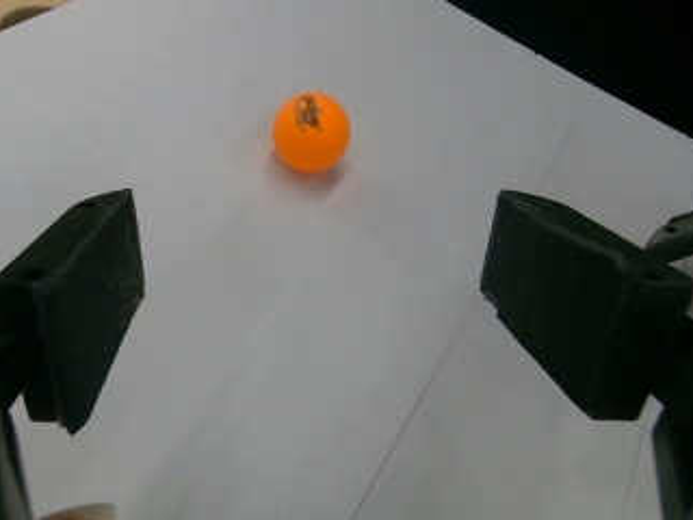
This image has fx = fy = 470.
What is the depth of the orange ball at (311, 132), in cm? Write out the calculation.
Real size: about 3.9 cm
Opposite edges: (311, 92), (311, 172)
Size in the image = 172 - 92 = 80 px
Depth = focal length * real size / size in the image = 470 * 3.9 / 80 = 22.9 cm
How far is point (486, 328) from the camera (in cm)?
22.9
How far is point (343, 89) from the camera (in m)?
0.302
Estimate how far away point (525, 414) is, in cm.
20.9
